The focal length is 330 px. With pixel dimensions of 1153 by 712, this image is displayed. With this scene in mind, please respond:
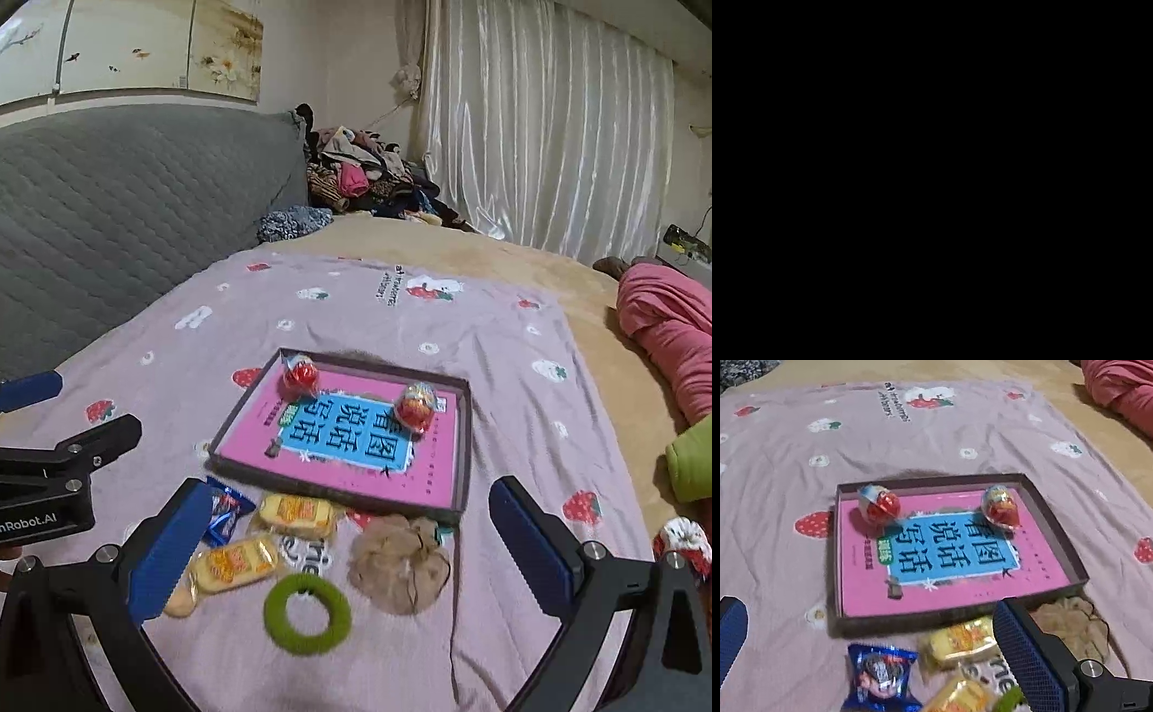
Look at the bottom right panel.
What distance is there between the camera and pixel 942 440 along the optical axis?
0.623m

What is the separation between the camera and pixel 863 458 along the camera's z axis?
55.3 centimetres

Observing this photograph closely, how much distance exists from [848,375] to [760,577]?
0.831 metres

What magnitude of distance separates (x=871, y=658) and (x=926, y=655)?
2.17 inches

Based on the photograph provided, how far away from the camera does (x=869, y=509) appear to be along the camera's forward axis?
422mm

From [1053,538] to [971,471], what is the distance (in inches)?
7.31

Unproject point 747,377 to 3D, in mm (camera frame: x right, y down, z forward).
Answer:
(-660, -571, 931)

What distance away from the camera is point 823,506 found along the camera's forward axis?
469mm

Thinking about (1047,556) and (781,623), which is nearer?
(781,623)

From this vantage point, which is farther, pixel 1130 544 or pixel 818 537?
pixel 1130 544

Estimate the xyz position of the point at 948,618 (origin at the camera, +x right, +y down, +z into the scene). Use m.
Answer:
(0.015, 0.088, 0.347)

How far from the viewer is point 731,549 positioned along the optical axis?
1.250 feet

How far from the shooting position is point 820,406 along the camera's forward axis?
0.708m

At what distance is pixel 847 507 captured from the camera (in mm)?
472

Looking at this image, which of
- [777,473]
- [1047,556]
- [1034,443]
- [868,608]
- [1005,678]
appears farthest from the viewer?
[1034,443]

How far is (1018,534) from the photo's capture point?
46.8 cm

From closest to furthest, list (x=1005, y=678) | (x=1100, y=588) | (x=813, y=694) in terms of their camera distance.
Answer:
(x=813, y=694), (x=1005, y=678), (x=1100, y=588)

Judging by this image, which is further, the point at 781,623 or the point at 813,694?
the point at 781,623

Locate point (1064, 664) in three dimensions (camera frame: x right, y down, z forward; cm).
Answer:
(3.7, 3.6, 8.2)

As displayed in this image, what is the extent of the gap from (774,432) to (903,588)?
46.4 cm

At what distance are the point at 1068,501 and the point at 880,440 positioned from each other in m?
0.366

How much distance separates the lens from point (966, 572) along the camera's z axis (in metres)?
0.410

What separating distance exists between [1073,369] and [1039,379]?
0.450 meters
